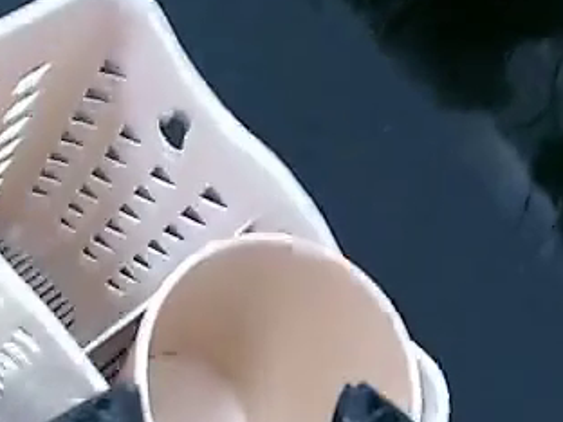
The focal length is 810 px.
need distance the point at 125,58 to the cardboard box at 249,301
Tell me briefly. I don't see any cardboard box in this image.
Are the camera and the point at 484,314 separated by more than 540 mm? no
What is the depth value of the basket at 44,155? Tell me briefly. The basket at 44,155 is at a depth of 304 mm.
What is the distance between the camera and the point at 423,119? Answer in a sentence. The photo places the point at 423,119 at a depth of 454 mm.
